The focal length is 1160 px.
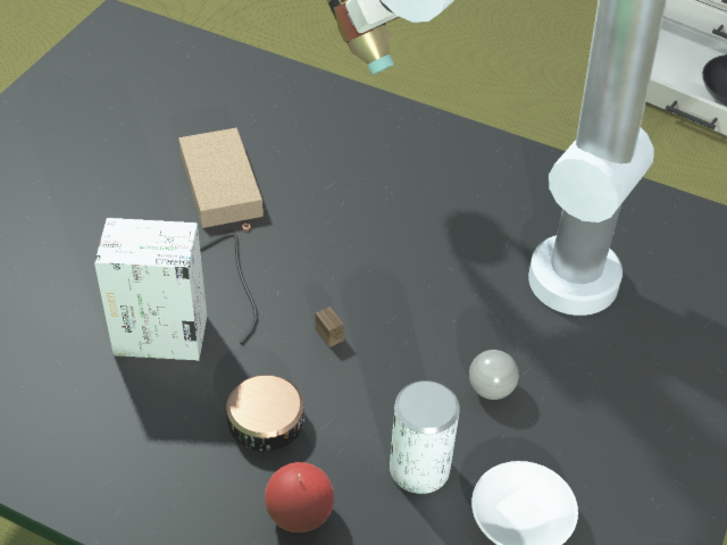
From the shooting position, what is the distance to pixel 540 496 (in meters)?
1.249

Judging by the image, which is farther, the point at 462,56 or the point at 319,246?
the point at 462,56

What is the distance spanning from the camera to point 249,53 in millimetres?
1758

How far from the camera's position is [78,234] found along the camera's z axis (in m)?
1.495

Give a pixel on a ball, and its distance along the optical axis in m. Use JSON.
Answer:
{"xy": [493, 375], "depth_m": 1.301}

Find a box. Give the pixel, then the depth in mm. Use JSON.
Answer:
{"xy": [152, 287], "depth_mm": 1271}

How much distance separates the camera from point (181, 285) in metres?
1.266

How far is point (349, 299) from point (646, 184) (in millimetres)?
461

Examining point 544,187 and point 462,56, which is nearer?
point 544,187

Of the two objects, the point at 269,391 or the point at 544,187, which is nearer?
the point at 269,391

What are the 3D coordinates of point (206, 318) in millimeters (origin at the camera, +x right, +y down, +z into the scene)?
(-190, 55, 1403)

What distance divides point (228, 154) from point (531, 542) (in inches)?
26.03

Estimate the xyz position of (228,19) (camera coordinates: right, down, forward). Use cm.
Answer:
(-33.0, -62.0, 285.5)

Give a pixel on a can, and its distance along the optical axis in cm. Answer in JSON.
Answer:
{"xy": [265, 412], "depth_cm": 127.6}

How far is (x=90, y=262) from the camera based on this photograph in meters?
1.463

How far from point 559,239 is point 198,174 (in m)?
0.481

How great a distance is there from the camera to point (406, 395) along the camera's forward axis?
1.190 meters

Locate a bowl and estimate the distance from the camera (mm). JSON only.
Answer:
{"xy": [524, 505], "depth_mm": 1243}

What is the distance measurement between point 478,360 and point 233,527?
329 mm

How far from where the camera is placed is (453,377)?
136.0 centimetres

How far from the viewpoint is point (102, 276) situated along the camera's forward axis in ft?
4.138
